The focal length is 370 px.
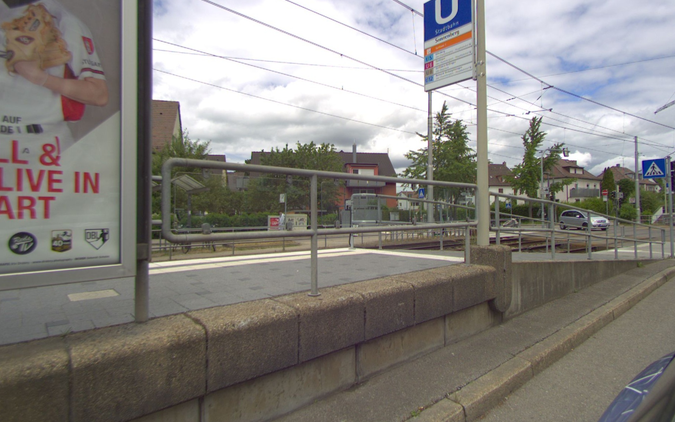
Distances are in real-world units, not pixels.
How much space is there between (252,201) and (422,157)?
17.4m

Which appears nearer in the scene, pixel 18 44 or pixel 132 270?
pixel 18 44

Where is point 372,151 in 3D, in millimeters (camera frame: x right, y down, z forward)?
(5030, -8299, 53159)

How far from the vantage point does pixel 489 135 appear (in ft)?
14.5

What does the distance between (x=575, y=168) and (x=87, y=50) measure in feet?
255

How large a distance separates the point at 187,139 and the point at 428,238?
19230 mm

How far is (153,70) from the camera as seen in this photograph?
205cm

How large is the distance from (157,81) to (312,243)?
15.0 m

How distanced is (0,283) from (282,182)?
86.6ft

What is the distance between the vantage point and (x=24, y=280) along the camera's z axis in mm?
8346

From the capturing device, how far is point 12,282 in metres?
8.22

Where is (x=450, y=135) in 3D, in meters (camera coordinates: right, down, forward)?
(12.75, -8.19, 41.51)

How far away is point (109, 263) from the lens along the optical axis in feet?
34.8

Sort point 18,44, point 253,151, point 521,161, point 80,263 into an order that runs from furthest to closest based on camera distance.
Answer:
point 253,151 → point 521,161 → point 80,263 → point 18,44

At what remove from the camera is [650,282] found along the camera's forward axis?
6846 millimetres

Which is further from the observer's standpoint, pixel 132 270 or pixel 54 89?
pixel 132 270

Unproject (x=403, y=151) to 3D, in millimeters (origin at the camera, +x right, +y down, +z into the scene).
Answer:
(6672, -5742, 37020)

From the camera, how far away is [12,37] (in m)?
1.62

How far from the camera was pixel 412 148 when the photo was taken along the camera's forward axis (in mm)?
39540

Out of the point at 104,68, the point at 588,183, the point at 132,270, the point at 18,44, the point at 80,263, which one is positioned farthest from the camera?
the point at 588,183

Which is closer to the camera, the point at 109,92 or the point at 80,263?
the point at 109,92

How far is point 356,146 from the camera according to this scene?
164 feet

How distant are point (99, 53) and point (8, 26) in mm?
344
